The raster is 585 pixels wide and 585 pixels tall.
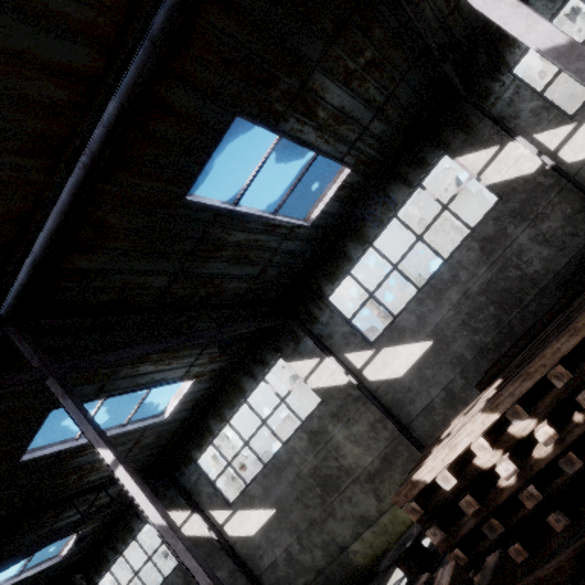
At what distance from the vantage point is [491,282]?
1237 centimetres

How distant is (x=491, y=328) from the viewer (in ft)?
40.9

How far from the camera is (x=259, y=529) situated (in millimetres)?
16826

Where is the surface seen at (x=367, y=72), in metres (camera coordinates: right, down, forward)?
(1.64, -4.67, 10.23)

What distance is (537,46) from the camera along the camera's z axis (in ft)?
14.8

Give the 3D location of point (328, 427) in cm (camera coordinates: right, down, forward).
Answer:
(119, 422, 1521)

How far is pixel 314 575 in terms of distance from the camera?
15.9 m

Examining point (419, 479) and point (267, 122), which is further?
point (267, 122)

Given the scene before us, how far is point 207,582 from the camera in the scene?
722cm

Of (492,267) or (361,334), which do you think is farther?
(361,334)

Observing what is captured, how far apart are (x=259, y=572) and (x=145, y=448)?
5.73m

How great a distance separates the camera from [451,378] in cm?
1311

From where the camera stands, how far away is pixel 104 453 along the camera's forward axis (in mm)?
8073

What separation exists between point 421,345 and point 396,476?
4052 mm

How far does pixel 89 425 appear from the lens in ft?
26.9

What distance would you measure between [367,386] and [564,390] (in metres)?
8.38

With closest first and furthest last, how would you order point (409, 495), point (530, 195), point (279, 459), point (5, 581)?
point (409, 495) < point (530, 195) < point (279, 459) < point (5, 581)

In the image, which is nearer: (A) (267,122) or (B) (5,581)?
(A) (267,122)

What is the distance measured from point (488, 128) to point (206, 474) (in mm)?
14616

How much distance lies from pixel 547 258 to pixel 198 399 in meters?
11.9

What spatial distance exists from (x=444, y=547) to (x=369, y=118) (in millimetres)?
9121

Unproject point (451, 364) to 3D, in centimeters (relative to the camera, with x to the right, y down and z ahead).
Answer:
(447, 203, 1308)

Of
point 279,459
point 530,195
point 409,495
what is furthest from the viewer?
point 279,459
